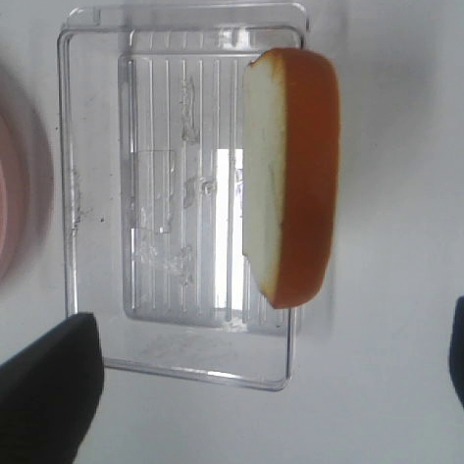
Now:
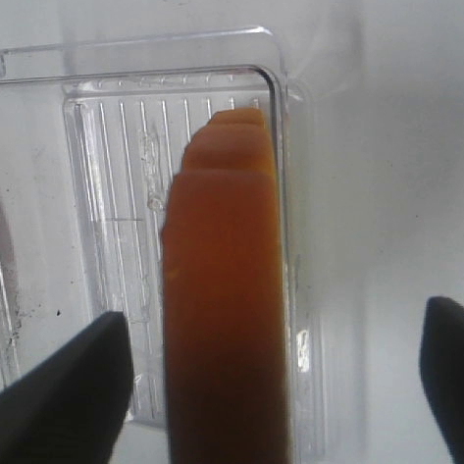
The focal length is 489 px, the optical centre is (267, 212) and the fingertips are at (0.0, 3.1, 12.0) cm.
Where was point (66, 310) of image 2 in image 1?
[106, 219]
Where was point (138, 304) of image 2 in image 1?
[163, 218]
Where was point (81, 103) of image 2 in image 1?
[134, 59]
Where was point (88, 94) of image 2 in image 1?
[140, 53]
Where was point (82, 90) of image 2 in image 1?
[136, 49]
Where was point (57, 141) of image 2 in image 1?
[110, 89]
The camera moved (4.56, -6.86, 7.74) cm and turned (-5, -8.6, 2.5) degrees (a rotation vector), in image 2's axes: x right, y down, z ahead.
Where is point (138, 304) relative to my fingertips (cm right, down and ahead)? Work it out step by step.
In image 1: (163, 218)
Lens distortion: small
Corrected for the turn = (163, 218) rotated by (5, 8.6, -2.5) degrees = (237, 178)
Shift in y = 178 - 304 = -126 px
Pixels from centre = 178 - 212 = -34 px
Depth = (focal length · move down - pixels from centre · move ahead) / shift = (489 · (-6.86) - (-34) · 7.74) / (-126) = (-3354.54 - (-263.16)) / (-126) = -3091.38 / (-126) = 24.5 cm
Right of the camera = (x - centre x) · depth / focal length = (138 - 267) · 24.5 / 489 = -6.5 cm
Down from the camera = (y - centre y) · depth / focal length = (304 - 212) · 24.5 / 489 = 4.6 cm
From the fingertips = (right, down, depth) - fingertips = (-6.5, 4.6, 24.5) - (0.0, 3.1, 12.0) = (-6.5, 1.5, 12.5) cm
Would the fingertips close on that exact spot? no
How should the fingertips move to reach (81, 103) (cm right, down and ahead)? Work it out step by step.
In image 1: (134, 59)
Lens distortion: small
Corrected for the turn = (134, 59) rotated by (5, 8.6, -2.5) degrees = (200, 21)
Shift in x = 200 - 81 = 119 px
Pixels from centre = 200 - 267 = -67 px
Depth = (focal length · move right - pixels from centre · move ahead) / shift = (489 · 4.56 - (-67) · 7.74) / 119 = (2229.84 - (-518.58)) / 119 = 2748.42 / 119 = 23.1 cm
Right of the camera = (x - centre x) · depth / focal length = (81 - 267) · 23.1 / 489 = -8.8 cm
Down from the camera = (y - centre y) · depth / focal length = (103 - 212) · 23.1 / 489 = -5.1 cm
From the fingertips = (right, down, depth) - fingertips = (-8.8, -5.1, 23.1) - (0.0, 3.1, 12.0) = (-8.8, -8.2, 11.1) cm
Would the fingertips close on that exact spot? no
